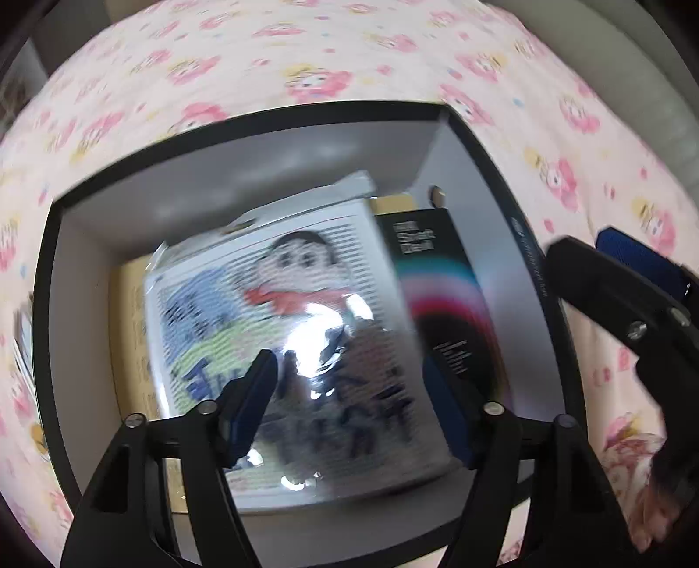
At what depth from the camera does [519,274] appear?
13.0 cm

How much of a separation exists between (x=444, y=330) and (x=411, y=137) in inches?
5.34

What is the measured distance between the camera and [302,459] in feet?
0.434

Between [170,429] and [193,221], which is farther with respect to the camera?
[193,221]

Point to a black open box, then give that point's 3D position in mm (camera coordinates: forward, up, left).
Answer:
(538, 282), at (117, 1, -99)

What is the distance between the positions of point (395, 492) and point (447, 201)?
216 millimetres

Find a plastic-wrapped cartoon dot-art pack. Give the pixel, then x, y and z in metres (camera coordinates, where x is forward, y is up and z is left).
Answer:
(284,332), at (0.150, -0.028, 0.037)

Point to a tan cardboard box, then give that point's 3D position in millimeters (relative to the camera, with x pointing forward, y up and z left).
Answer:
[126,337], at (153, -41, 173)

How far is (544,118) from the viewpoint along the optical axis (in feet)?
0.830

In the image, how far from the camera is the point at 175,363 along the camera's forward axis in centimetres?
14.4

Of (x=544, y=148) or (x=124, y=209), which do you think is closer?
(x=124, y=209)

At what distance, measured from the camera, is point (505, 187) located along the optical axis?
12.4 centimetres

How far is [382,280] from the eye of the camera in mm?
159

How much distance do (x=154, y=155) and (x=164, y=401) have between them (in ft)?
0.525

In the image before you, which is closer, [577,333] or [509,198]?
[509,198]

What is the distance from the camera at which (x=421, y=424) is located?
14.0 centimetres

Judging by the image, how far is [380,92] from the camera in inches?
10.16

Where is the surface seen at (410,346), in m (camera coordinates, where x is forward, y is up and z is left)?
(0.152, -0.036, -0.036)

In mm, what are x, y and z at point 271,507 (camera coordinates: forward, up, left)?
(122, -142, 49)

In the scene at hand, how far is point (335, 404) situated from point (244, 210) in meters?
0.154
